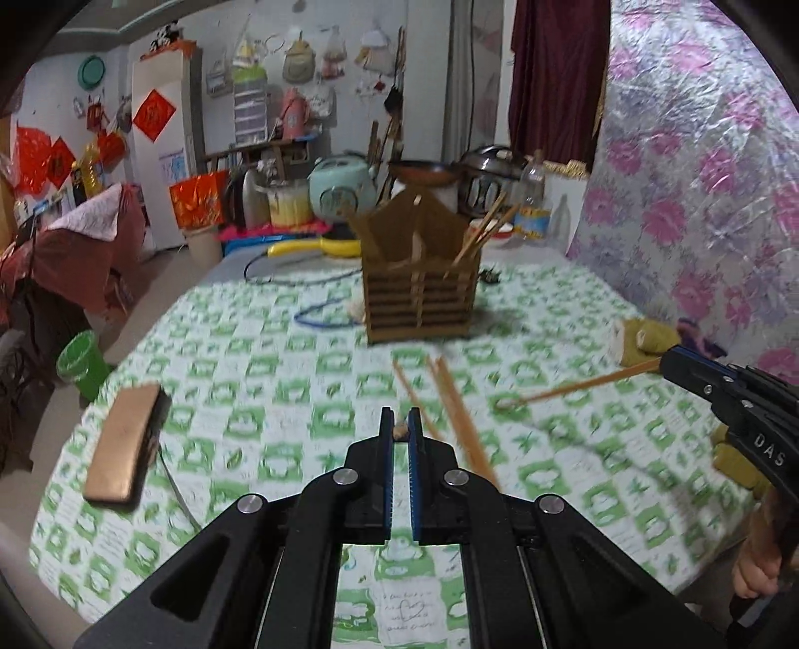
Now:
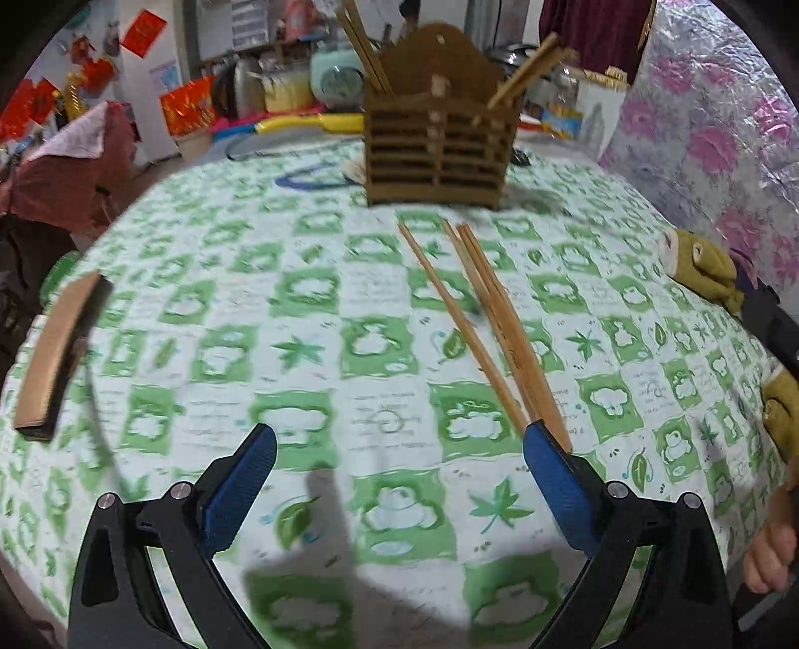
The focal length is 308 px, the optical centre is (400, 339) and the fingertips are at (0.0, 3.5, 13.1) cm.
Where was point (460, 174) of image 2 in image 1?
[437, 318]
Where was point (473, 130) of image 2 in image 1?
[445, 283]
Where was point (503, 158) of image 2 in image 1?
[470, 298]
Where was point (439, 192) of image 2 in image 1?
[422, 331]
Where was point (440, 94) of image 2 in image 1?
[418, 258]
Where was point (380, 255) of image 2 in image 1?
[380, 391]
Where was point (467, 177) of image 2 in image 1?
[442, 319]
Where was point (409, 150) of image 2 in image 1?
[397, 303]
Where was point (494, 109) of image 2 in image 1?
[460, 265]
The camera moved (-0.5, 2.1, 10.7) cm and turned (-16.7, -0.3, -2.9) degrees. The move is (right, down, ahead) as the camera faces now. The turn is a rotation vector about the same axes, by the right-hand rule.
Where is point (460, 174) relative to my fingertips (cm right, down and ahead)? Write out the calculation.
In image 1: (437, 318)
Lens distortion: too large to triangulate
Estimated depth ≈ 26.5 cm
Right of the camera ≈ 5.8 cm
Down from the camera ≈ -16.0 cm
Offset = (right, down, depth) - fingertips = (5.8, -16.0, 26.5) - (0.0, 3.5, 13.1) = (5.8, -19.5, 13.4) cm
If I closed now, would that point be between the fingertips? no
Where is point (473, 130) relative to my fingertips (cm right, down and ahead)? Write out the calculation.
In image 1: (445, 283)
Lens distortion: too large to triangulate
Estimated depth ≈ 22.8 cm
Right of the camera ≈ 6.6 cm
Down from the camera ≈ -19.1 cm
Offset = (right, down, depth) - fingertips = (6.6, -19.1, 22.8) - (0.0, 3.5, 13.1) = (6.6, -22.6, 9.7) cm
If I closed now, would that point be between the fingertips? no
